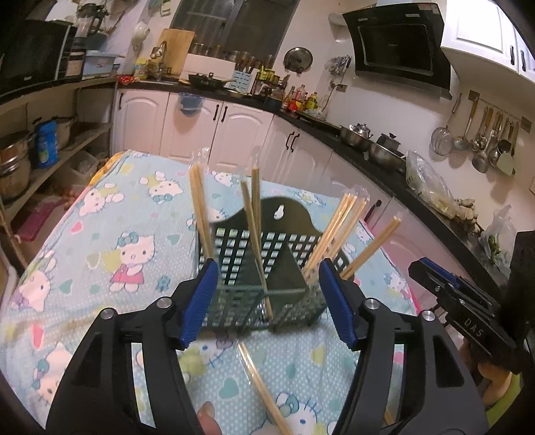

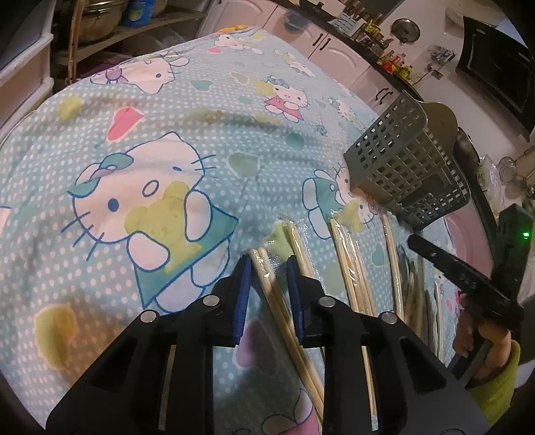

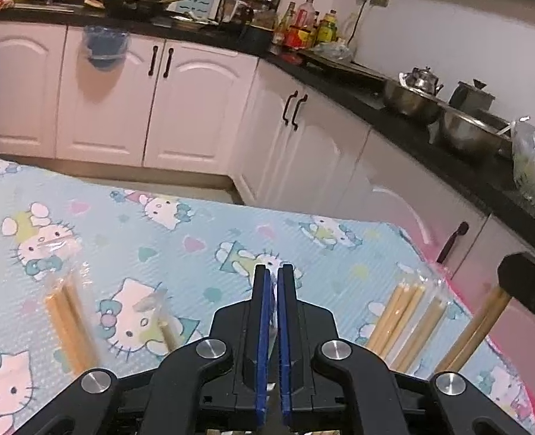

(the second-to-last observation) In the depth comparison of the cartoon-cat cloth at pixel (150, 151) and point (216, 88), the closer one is the cartoon-cat cloth at pixel (150, 151).
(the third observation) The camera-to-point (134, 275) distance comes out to 15.5 inches.
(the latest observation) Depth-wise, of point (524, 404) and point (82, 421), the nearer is point (82, 421).
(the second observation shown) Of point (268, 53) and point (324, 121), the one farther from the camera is point (268, 53).
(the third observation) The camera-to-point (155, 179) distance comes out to 64.1 inches.
